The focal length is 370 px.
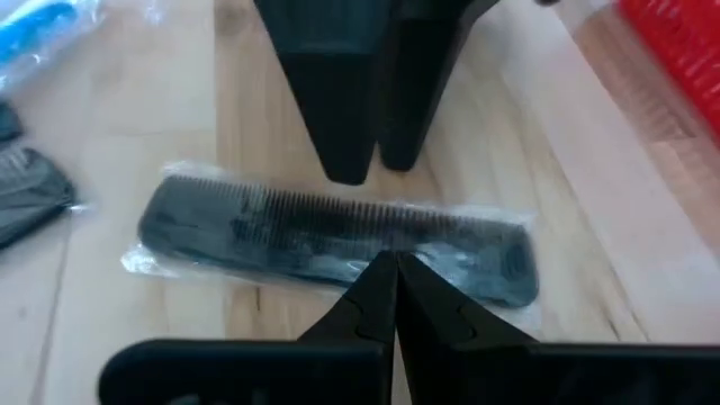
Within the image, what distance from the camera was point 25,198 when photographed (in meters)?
0.110

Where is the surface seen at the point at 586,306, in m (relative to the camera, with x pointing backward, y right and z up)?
(-0.116, 0.073, -0.033)

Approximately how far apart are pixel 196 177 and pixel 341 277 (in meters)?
0.058

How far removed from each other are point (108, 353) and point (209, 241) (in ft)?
0.123

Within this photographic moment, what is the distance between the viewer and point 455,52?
120 mm

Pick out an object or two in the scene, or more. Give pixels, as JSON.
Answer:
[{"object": "clear wrapper", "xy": [336, 230]}]

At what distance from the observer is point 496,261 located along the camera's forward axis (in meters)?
0.120

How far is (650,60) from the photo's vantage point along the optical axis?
0.178 metres

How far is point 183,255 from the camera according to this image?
4.17 inches

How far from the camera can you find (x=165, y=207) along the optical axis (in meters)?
0.113

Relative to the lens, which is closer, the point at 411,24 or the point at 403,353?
the point at 403,353

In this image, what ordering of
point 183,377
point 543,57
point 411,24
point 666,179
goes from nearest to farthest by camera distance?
point 183,377 → point 411,24 → point 666,179 → point 543,57

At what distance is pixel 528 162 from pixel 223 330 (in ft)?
0.396

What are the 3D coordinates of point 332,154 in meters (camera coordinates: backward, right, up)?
(-0.102, -0.008, 0.014)

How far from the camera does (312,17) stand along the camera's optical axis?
8.3 centimetres

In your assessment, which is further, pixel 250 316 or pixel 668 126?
pixel 668 126

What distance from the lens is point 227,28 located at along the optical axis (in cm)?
15.4

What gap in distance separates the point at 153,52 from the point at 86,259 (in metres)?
0.086
